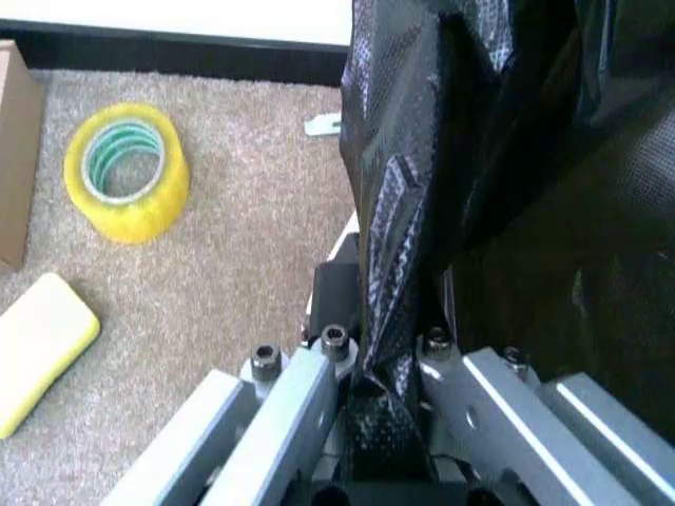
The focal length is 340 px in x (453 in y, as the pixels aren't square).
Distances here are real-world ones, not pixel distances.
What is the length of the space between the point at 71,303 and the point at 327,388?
365 millimetres

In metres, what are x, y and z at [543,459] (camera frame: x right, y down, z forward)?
(0.037, 0.027, 0.061)

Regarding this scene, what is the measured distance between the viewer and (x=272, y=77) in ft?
1.572

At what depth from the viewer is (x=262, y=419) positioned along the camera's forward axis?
0.071m

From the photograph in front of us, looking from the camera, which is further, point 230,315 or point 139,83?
point 139,83

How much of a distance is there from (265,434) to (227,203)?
38.4 centimetres

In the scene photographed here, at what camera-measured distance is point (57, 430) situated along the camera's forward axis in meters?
0.327

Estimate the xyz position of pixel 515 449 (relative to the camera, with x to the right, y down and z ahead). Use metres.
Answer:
(0.035, 0.029, 0.067)

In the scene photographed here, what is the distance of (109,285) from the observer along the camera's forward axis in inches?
14.75

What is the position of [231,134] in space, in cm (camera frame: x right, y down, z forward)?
(-14.0, -12.1, 45.4)

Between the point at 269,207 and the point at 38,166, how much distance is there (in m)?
0.276

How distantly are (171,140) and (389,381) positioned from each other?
1.277 ft

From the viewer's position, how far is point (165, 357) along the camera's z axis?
1.185 ft

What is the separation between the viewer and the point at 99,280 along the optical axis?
1.227 feet

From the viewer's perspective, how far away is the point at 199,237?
16.01 inches

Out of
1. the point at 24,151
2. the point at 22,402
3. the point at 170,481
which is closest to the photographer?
the point at 170,481

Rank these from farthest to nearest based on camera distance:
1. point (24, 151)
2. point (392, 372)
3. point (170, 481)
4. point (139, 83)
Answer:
point (139, 83)
point (24, 151)
point (392, 372)
point (170, 481)

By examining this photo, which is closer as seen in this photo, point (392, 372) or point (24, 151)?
point (392, 372)

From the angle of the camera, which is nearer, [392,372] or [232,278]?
[392,372]

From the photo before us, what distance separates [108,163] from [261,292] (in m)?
0.218

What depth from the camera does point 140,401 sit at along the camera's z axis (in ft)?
1.133

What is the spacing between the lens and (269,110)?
474 mm

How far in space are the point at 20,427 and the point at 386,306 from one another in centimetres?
40.9
